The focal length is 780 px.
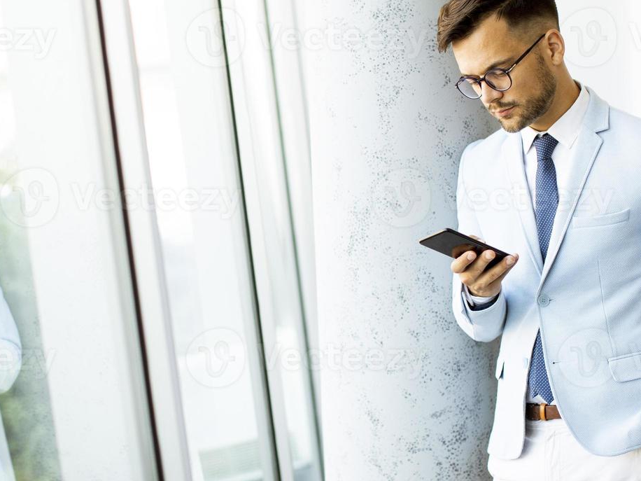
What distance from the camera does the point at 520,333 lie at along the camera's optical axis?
1.79 m

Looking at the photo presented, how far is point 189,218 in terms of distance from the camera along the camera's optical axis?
7.18ft

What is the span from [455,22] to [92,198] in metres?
0.87

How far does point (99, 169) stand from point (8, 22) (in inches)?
14.7

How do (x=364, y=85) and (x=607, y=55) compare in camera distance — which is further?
(x=607, y=55)

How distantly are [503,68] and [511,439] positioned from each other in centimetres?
80

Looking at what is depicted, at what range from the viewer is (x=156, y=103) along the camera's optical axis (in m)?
2.05

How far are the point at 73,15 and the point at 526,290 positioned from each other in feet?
3.82

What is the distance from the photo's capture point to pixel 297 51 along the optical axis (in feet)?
12.9

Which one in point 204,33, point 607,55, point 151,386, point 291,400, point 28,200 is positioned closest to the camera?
point 28,200

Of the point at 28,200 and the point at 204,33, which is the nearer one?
the point at 28,200

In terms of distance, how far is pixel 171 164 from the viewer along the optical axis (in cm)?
211

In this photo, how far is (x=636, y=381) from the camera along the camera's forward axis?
1.67 metres

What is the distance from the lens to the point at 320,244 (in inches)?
81.4

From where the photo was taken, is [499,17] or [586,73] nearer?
[499,17]

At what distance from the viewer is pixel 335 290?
2045 millimetres

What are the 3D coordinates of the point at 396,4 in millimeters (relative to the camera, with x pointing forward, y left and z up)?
(1934, -186, 581)

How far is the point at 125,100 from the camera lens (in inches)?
69.4

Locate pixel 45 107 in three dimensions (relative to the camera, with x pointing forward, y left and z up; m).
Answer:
(1.56, 0.56, 0.27)

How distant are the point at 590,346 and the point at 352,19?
3.11ft

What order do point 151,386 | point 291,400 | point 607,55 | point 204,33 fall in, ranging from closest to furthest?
1. point 151,386
2. point 204,33
3. point 291,400
4. point 607,55

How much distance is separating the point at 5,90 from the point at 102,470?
0.82 meters

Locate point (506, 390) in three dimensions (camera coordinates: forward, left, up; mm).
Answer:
(1793, -414, -334)
